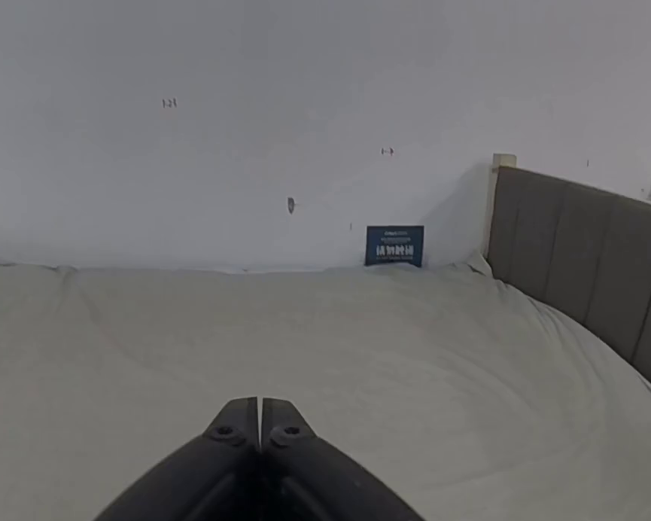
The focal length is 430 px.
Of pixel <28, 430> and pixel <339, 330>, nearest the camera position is pixel <28, 430>.
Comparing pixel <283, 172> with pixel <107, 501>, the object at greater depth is pixel <283, 172>.
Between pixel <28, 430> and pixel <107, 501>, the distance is seven inches.
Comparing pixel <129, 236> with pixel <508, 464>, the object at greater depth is pixel <129, 236>.
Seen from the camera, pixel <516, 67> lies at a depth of forty-six inches.
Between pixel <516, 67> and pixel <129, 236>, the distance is fifty inches.
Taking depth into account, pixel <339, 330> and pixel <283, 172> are twenty inches apart.
